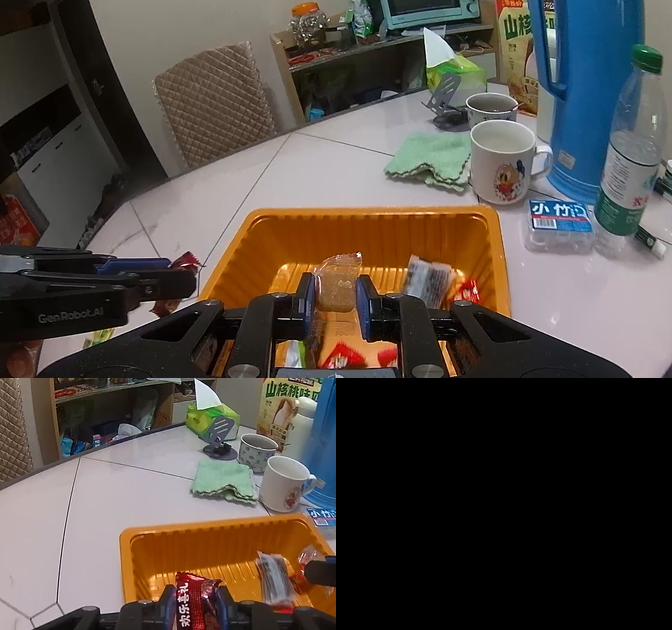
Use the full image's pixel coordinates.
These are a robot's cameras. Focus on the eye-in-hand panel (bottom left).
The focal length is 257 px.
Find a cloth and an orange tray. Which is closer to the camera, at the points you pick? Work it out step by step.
Cloth: pixel (224, 480), depth ≈ 48.5 cm
Orange tray: pixel (149, 547), depth ≈ 31.1 cm
Depths: 31.1 < 48.5
Closer to the camera: orange tray
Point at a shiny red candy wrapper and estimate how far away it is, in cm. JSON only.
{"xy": [196, 613], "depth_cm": 14.5}
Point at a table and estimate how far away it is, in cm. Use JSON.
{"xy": [15, 531], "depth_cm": 35.6}
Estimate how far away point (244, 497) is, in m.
0.466
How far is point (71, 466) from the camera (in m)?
0.515
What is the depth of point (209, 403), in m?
0.617
